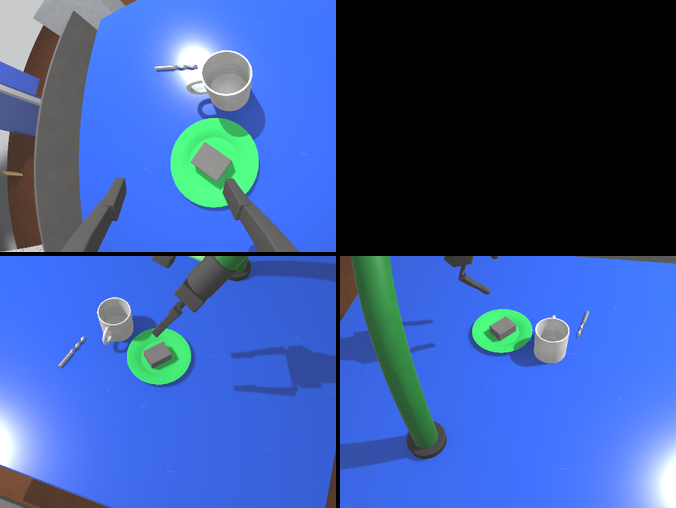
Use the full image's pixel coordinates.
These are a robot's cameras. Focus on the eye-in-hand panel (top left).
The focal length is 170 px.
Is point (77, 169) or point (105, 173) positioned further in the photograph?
point (77, 169)

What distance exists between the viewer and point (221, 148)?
1.025 feet

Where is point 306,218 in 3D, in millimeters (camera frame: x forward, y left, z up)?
(210, -274, -185)

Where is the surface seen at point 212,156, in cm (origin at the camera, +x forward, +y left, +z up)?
(29.0, -8.0, -5.6)

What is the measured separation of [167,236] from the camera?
1.039 ft

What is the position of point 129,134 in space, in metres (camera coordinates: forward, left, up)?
(0.410, 0.097, -0.021)

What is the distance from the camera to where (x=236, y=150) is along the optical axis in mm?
299

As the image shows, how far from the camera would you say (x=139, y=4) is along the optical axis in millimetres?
536

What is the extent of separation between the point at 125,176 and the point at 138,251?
20.1cm

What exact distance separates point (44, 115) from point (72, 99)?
0.456 ft

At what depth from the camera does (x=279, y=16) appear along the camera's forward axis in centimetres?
31.0

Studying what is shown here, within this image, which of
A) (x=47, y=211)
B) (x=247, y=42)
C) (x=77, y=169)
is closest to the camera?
(x=247, y=42)

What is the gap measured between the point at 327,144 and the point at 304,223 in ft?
0.54

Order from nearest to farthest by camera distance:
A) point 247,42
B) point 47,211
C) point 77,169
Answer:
point 247,42
point 47,211
point 77,169

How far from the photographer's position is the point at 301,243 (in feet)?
0.65

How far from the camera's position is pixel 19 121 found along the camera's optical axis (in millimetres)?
1461

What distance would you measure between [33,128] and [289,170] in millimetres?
2404

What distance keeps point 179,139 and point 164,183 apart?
0.338 ft

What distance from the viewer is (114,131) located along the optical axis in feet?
1.42

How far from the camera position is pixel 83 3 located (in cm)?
106.9

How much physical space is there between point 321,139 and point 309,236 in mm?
202

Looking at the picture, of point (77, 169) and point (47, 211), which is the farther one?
point (77, 169)

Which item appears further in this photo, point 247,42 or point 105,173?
point 105,173
